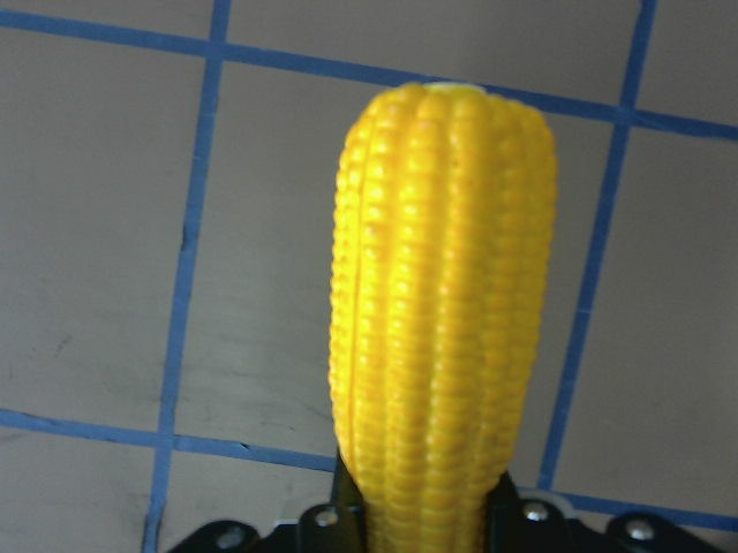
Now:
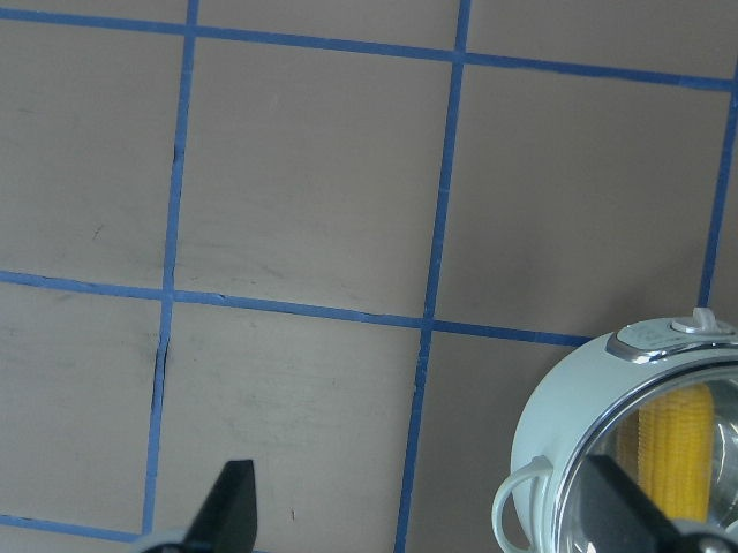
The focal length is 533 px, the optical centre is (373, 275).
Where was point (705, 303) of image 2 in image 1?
out of view
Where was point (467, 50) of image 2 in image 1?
[637, 106]
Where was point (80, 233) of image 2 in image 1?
[35, 345]
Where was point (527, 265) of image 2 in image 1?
[691, 424]
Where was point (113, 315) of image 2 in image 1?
[83, 465]
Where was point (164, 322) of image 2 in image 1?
[158, 478]
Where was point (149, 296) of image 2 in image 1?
[137, 441]
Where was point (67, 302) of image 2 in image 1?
[14, 443]
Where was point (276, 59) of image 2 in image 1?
[345, 103]
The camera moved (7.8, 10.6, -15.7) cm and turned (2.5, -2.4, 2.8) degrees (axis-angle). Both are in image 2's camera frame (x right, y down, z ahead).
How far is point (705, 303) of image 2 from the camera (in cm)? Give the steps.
Match in image 1: out of view, so can't triangulate
Depth ≈ 47.1 cm
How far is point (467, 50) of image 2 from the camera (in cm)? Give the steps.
Match in image 1: (637, 106)
Lens distortion: small
Without the rotation = (637, 106) rotated by (-2.5, 2.4, -2.8) degrees = (653, 115)
Disparity in x = 653 - 467 = 186 px
Pixels from centre = 653 - 373 = 280 px
Depth = (focal length * move right - pixels from centre * move ahead) / disparity = (533 * 7.8 - 280 * (-15.7)) / 186 = (4157.4 - (-4396)) / 186 = 8553.4 / 186 = 46.0 cm
